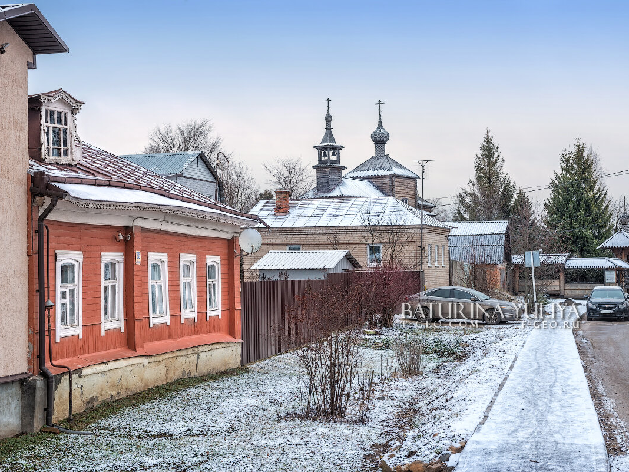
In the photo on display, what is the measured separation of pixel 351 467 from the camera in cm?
725

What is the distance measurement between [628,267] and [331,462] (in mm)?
44772

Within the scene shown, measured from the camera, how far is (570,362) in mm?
13917

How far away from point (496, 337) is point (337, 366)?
11.3 meters

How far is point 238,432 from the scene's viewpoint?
28.9ft

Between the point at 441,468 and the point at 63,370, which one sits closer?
the point at 441,468

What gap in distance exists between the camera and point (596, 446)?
286 inches

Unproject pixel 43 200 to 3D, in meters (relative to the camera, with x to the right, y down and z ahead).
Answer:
(-3.66, -0.48, 8.74)

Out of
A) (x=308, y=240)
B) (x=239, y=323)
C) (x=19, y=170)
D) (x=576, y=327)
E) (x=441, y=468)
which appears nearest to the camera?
(x=441, y=468)

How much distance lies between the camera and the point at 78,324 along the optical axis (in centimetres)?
966

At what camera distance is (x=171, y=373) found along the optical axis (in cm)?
1172

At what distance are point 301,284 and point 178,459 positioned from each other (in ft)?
34.9

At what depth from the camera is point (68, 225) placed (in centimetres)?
951

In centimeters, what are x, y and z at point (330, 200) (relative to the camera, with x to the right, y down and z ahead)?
(100, -221, 3933)

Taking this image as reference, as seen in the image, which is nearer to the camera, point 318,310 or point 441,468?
point 441,468

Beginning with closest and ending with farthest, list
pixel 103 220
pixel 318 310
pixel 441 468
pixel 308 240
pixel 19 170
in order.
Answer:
1. pixel 441 468
2. pixel 19 170
3. pixel 103 220
4. pixel 318 310
5. pixel 308 240

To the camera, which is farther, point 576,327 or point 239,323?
point 576,327

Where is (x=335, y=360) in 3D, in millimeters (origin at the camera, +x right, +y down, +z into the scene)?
(321, 1911, 9800)

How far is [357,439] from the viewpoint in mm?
8436

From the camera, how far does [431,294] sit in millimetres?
24947

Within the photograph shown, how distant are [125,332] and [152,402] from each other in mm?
1301

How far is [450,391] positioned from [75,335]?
641 centimetres

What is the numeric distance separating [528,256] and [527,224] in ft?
68.9
